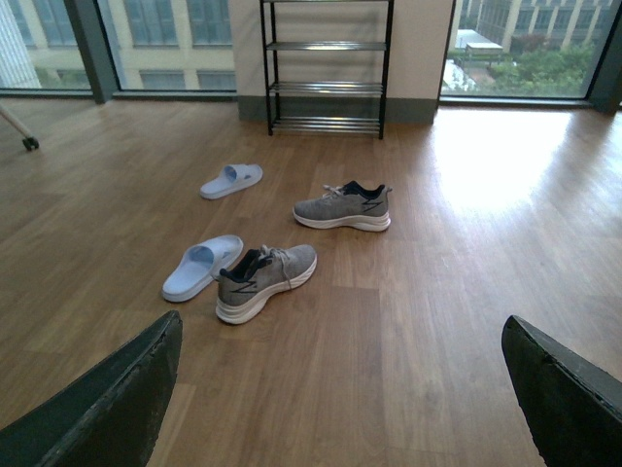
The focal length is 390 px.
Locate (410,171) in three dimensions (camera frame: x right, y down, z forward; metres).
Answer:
(0.371, -0.248, 1.444)

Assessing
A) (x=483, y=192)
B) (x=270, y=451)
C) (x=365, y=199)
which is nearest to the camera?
(x=270, y=451)

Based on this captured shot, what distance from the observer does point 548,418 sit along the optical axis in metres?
0.08

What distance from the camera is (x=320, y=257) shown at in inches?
38.79

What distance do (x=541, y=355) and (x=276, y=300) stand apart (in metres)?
0.78

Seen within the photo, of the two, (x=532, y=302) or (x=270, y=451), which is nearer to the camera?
(x=270, y=451)

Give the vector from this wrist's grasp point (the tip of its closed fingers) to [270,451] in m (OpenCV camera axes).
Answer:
(-0.069, 0.298, 0.476)

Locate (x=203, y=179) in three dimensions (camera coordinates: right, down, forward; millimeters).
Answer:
(-386, -210, 1386)

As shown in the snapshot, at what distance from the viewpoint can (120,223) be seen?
1.13m

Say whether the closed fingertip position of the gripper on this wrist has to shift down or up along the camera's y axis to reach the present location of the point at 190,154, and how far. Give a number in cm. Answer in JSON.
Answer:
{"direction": "up", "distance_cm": 37.1}

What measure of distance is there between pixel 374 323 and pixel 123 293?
22.05 inches

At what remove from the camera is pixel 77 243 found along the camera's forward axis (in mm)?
1039

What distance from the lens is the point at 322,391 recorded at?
2.167 feet

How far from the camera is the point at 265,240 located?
3.434 feet

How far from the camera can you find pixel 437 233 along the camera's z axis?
108.4 centimetres

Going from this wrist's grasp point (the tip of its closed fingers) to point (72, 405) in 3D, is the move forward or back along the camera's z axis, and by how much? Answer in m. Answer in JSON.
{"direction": "back", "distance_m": 0.035}

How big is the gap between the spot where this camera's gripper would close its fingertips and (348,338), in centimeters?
68.4

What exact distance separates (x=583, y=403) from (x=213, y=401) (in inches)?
25.97

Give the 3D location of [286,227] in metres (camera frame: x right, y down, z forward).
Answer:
(-0.071, -0.031, 1.107)

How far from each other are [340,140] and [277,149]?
29.4 cm

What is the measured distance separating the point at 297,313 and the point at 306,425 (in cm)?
24.7

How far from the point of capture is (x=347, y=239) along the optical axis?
1.05 metres

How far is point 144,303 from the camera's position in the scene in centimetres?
84.2

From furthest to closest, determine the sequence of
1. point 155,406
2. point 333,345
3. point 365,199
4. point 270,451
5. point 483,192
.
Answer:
point 483,192 > point 365,199 > point 333,345 > point 270,451 > point 155,406

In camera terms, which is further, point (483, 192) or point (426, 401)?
point (483, 192)

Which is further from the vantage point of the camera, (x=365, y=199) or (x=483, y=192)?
(x=483, y=192)

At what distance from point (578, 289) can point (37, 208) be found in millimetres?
1520
